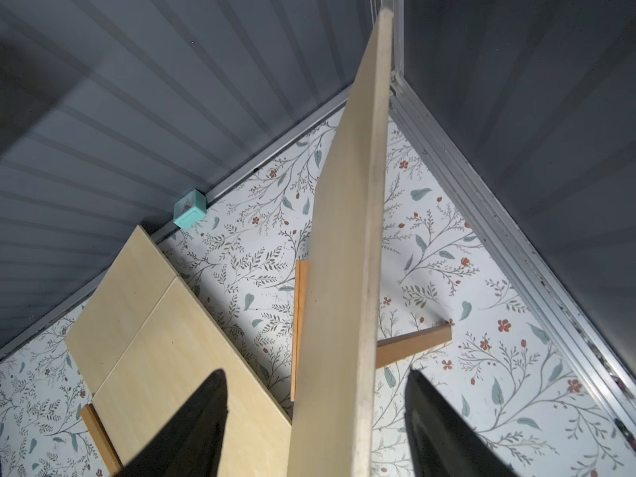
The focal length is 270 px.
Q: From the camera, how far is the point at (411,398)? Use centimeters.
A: 9.4 centimeters.
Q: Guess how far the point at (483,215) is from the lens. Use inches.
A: 16.3 inches.
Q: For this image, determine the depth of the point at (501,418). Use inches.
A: 14.0 inches.
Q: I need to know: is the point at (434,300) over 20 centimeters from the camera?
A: Yep.
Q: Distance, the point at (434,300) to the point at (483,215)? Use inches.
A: 5.8 inches.
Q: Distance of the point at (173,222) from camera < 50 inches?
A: Yep.
